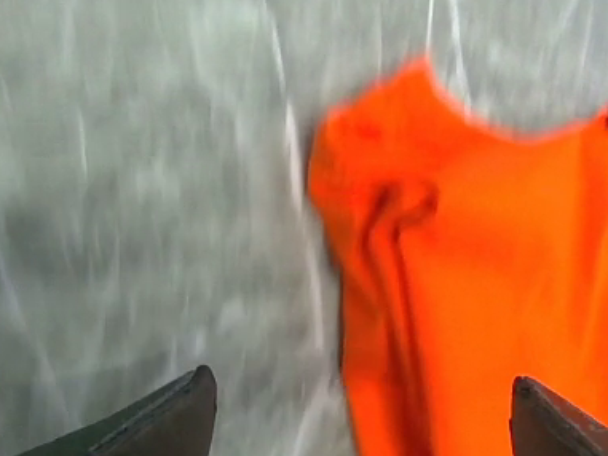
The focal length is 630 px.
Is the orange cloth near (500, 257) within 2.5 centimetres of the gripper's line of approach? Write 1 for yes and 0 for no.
0

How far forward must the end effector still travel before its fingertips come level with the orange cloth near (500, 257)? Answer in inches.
3.0

